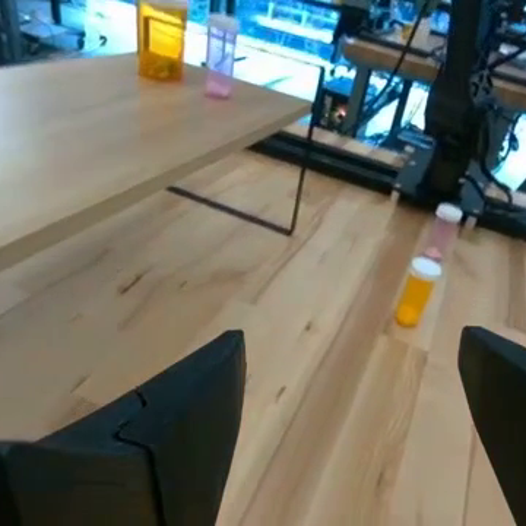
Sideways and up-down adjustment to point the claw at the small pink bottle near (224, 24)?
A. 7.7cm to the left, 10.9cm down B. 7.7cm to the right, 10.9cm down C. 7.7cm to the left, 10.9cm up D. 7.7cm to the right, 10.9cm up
C
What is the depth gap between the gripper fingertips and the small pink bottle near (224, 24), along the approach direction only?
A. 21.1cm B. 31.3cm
B
